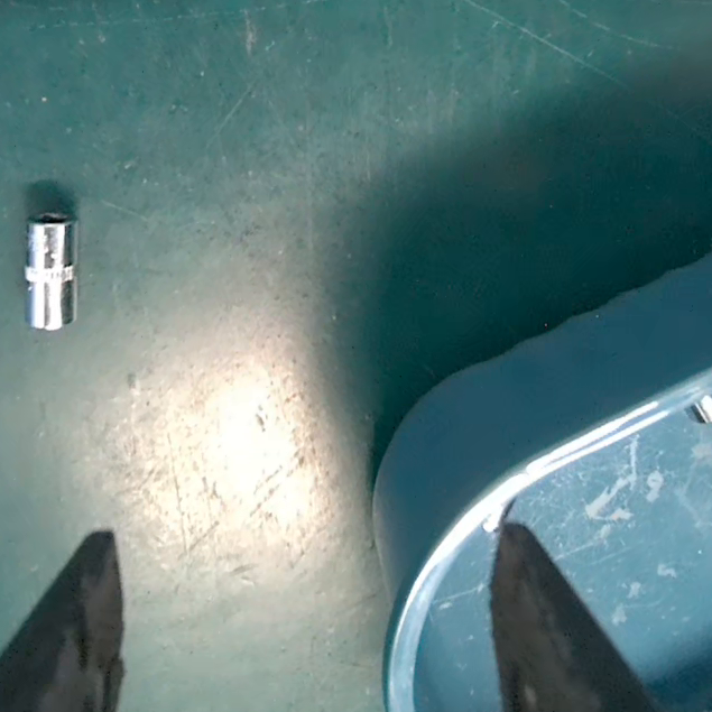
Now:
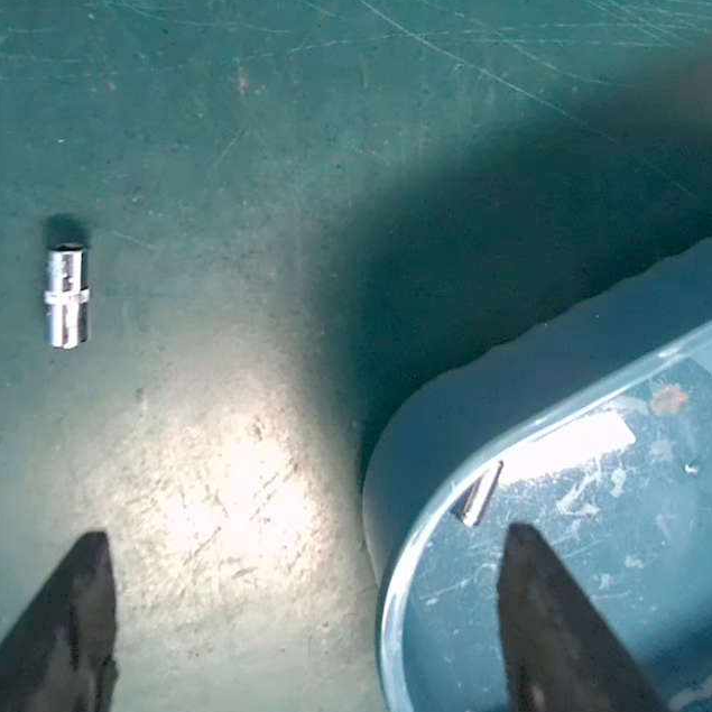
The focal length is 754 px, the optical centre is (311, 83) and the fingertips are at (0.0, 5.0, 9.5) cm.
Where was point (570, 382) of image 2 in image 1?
[610, 390]
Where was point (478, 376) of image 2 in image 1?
[507, 373]
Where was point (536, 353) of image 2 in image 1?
[573, 351]
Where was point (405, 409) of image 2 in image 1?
[424, 404]
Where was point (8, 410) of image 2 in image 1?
out of view
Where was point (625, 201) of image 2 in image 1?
[679, 180]
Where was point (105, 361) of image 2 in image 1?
[93, 342]
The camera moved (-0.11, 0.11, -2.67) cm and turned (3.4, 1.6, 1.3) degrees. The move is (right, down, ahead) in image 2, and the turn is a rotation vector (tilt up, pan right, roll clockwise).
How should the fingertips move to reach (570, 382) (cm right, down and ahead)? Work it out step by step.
In image 1: (610, 390)
Lens distortion: small
Corrected for the turn = (610, 390) rotated by (-3.4, -1.6, -1.3) degrees = (601, 433)
Shift in y = 433 - 382 = 51 px
Pixels from centre = 433 - 83 = 350 px
Depth = (focal length * move down - pixels from centre * move ahead) / shift = (754 * 0.11 - 350 * (-2.67)) / 51 = (82.94 - (-934.5)) / 51 = 1017.44 / 51 = 19.9 cm
Right of the camera ~ 6.9 cm
Down from the camera ~ 7.4 cm
Offset = (right, down, depth) - fingertips = (6.9, 7.4, 19.9) - (0.0, 5.0, 9.5) = (6.9, 2.4, 10.4) cm
Between the fingers? no
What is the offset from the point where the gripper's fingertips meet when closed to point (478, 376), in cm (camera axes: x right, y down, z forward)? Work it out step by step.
In image 1: (507, 373)
Lens distortion: small
Corrected for the turn = (507, 373) rotated by (-3.4, -1.6, -1.3) degrees = (496, 419)
Shift in y = 419 - 376 = 43 px
Pixels from centre = 419 - 83 = 336 px
Depth = (focal length * move down - pixels from centre * move ahead) / shift = (754 * 0.11 - 336 * (-2.67)) / 43 = (82.94 - (-897.12)) / 43 = 980.06 / 43 = 22.8 cm
Right of the camera ~ 5.0 cm
Down from the camera ~ 8.3 cm
Offset = (right, down, depth) - fingertips = (5.0, 8.3, 22.8) - (0.0, 5.0, 9.5) = (5.0, 3.3, 13.3) cm
Between the fingers? no
